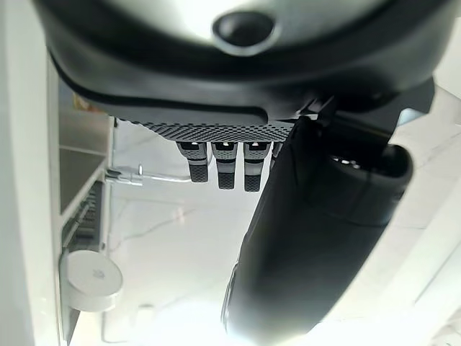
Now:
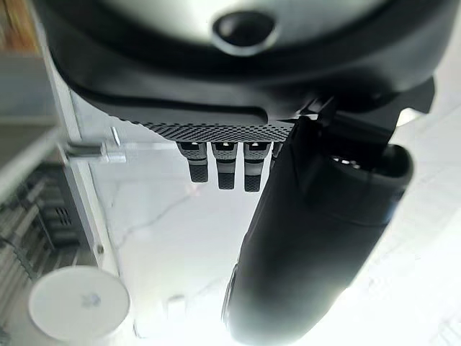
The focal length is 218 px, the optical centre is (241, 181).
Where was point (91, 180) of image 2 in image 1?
[109, 195]
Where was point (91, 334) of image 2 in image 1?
[97, 293]
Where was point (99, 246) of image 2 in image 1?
[103, 243]
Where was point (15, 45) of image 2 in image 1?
[95, 111]
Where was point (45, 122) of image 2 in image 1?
[98, 154]
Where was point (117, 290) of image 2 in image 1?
[115, 272]
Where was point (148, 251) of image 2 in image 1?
[134, 259]
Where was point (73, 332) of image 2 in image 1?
[86, 289]
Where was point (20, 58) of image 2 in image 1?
[96, 118]
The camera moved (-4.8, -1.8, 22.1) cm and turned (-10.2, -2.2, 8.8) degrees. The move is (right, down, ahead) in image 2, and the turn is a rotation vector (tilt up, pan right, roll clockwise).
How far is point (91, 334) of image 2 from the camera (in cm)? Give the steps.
Match in image 1: (97, 293)
Lens distortion: small
Corrected for the turn = (97, 293) rotated by (10.2, 2.2, -8.8) degrees = (133, 263)
Shift in y = 263 - 334 = -71 px
Pixels from centre = 263 - 181 = 82 px
Depth = (focal length × move down - pixels from centre × move ahead) / shift = (218 × (-1.8) - 82 × 22.1) / (-71) = (-392.4 - 1812.2) / (-71) = -2204.6 / (-71) = 31.1 cm
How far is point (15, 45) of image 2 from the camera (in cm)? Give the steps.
Match in image 1: (95, 111)
Lens distortion: too large to triangulate
Depth ≈ 30.4 cm
